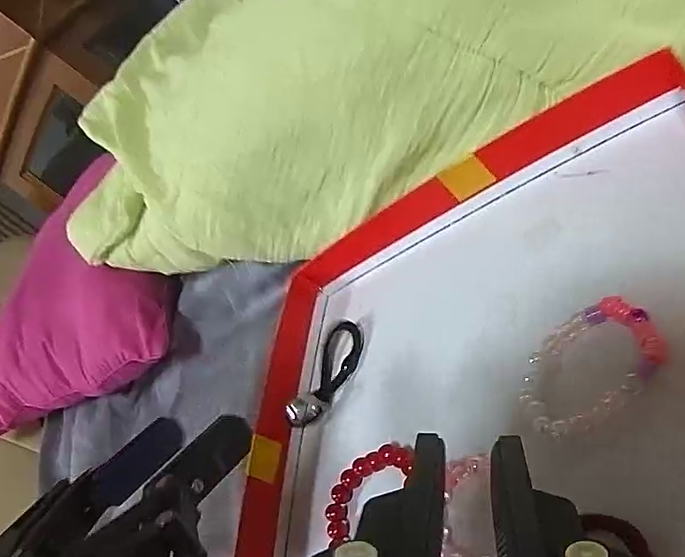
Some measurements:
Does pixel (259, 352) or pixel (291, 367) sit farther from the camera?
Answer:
Pixel (259, 352)
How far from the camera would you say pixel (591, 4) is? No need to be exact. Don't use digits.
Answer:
Twenty-two centimetres
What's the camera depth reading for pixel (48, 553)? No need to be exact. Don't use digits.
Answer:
Eighteen centimetres
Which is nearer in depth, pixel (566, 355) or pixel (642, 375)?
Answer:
Pixel (642, 375)
